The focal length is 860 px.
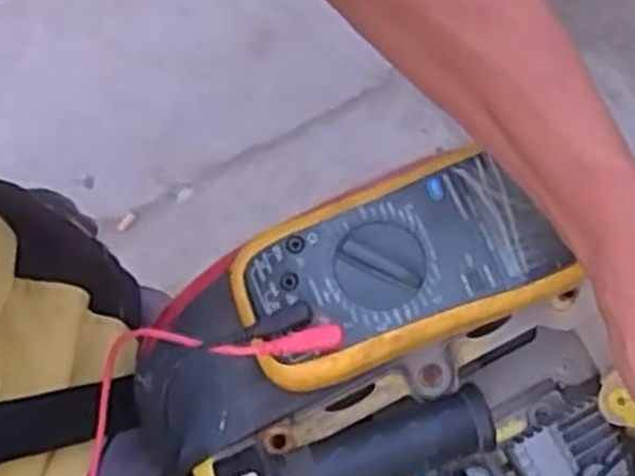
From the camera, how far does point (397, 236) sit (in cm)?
42.4

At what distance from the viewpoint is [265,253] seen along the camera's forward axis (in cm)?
42.8

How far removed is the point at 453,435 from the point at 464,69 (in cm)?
18.1

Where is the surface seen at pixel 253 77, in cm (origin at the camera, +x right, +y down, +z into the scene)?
(-8.3, -21.3, 116.4)

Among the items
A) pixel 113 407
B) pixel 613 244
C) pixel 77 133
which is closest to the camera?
pixel 613 244

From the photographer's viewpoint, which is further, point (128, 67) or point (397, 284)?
point (128, 67)

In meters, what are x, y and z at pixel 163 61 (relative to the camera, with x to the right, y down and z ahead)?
(-0.199, -0.232, 1.163)

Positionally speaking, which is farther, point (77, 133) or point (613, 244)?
point (77, 133)

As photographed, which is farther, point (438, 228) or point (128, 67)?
point (128, 67)

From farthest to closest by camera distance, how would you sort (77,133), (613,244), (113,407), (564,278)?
(77,133), (113,407), (564,278), (613,244)

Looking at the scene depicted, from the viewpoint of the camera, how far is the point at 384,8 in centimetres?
36.4

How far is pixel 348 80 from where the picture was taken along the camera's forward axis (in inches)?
45.21

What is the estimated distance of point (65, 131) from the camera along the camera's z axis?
113.3 centimetres

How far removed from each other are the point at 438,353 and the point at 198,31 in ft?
2.719

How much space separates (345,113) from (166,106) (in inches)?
9.13

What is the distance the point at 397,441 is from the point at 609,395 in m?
0.119

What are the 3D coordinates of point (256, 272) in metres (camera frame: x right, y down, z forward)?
(-0.029, 0.017, 0.426)

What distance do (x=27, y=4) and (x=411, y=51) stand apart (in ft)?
3.033

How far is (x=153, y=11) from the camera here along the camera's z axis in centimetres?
118.1

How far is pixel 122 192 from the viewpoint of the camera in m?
1.131

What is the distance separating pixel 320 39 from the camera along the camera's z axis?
1159mm

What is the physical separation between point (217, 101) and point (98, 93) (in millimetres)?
149

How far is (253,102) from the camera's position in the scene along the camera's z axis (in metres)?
1.159
